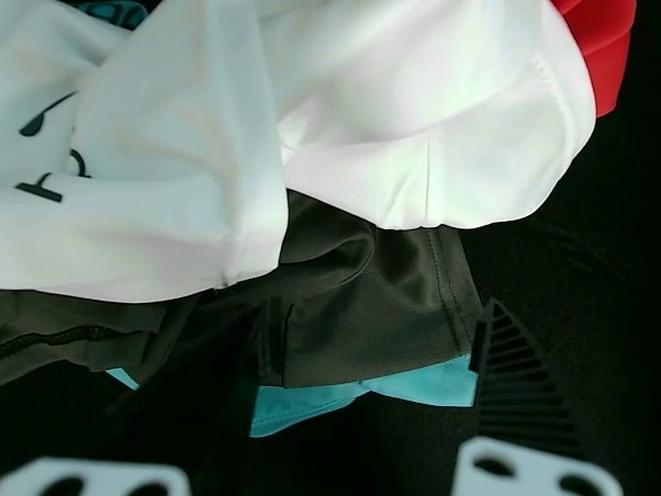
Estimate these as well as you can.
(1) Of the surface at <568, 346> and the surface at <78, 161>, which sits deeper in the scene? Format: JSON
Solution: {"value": "surface at <568, 346>"}
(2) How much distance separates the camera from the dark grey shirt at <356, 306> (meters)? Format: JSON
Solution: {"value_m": 0.261}
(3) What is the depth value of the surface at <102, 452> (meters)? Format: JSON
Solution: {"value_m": 0.078}
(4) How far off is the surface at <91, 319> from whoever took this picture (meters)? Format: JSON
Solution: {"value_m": 0.207}
